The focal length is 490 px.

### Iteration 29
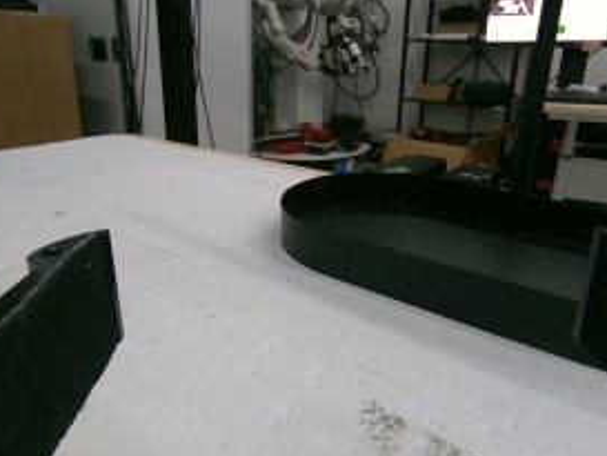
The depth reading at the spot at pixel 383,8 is 3.5 m.
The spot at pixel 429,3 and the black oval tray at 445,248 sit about 3.4 m from each other.

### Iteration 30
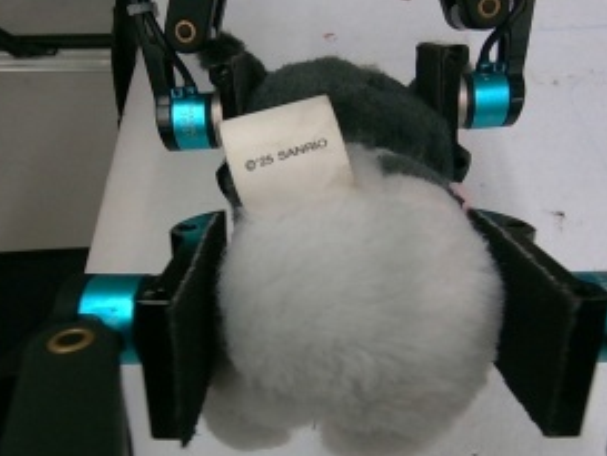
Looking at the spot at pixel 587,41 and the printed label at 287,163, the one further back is the spot at pixel 587,41.
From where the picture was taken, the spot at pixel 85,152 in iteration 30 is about 1.2 m away.
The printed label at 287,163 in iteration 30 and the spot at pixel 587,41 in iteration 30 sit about 0.4 m from each other.
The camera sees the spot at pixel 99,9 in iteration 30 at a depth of 1.5 m.
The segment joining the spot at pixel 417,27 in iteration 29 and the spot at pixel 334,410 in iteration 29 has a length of 3.7 m.
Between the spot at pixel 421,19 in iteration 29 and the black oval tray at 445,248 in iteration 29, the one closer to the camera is the black oval tray at 445,248 in iteration 29.
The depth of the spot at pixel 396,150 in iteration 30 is 0.1 m.
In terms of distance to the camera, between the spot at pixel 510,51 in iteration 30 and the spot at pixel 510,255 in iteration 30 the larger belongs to the spot at pixel 510,51 in iteration 30.
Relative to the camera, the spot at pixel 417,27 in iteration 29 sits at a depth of 3.5 m.
